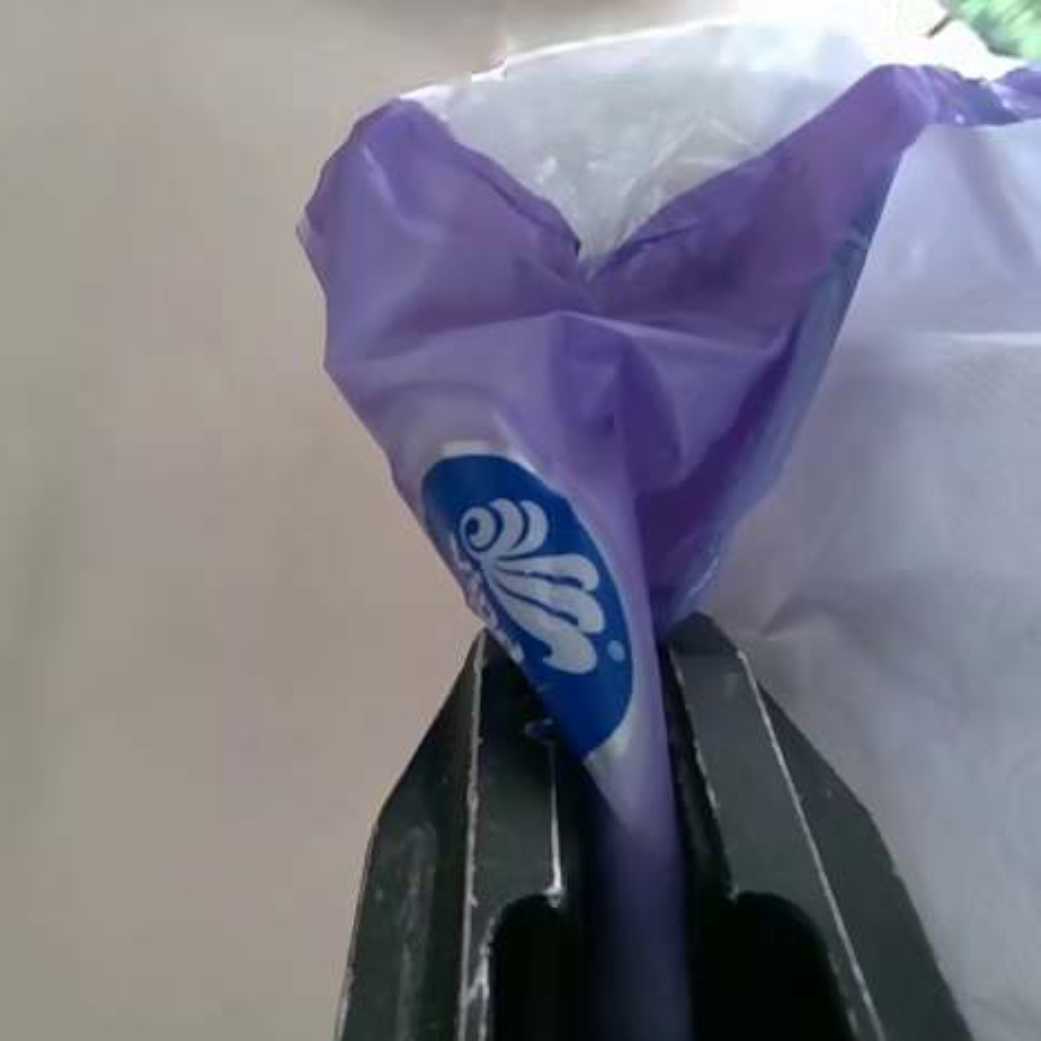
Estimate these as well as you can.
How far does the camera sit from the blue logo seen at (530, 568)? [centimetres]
It's 6.3 centimetres away.

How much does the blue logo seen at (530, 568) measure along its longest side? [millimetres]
Roughly 22 millimetres at its longest.

